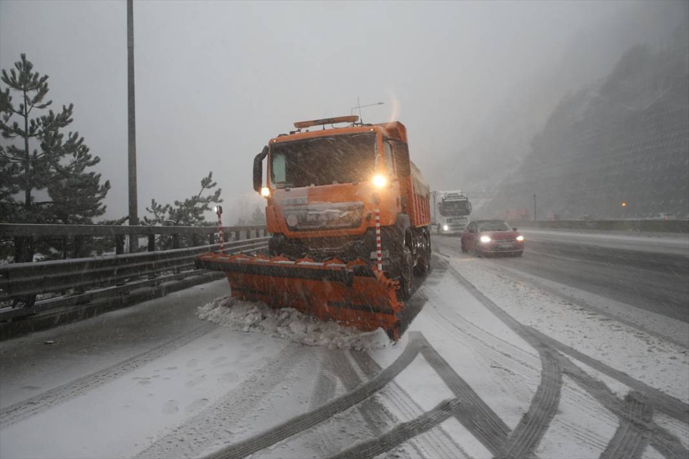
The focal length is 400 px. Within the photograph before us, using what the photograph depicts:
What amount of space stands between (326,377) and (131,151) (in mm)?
9074

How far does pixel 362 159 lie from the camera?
6715 mm

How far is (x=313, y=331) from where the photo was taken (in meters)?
5.30

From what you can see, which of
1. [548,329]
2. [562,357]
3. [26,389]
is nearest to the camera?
[26,389]

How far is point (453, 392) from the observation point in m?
3.66

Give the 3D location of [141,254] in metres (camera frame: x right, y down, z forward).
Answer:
(-4.12, 0.50, 8.23)

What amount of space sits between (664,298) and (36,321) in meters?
10.6

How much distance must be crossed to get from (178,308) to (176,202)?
10.4 meters

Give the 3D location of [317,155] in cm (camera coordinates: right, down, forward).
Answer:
(-47, -127, 694)

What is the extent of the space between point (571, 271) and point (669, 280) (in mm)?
2262

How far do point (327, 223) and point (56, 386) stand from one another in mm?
3851

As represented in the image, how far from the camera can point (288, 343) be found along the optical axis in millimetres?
5199

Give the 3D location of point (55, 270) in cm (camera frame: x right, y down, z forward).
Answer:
(-429, 61, 601)

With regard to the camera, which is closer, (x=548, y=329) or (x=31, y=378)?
(x=31, y=378)

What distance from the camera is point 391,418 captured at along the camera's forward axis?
316 cm

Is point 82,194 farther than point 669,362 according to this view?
Yes

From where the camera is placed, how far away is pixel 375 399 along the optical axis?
3521mm

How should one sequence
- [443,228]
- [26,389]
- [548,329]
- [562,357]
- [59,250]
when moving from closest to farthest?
[26,389], [562,357], [548,329], [59,250], [443,228]

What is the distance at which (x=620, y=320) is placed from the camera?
6.09 meters

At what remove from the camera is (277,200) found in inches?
269

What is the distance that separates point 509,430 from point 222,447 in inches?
81.3

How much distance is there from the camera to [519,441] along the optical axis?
9.39 feet

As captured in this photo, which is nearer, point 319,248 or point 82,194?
point 319,248
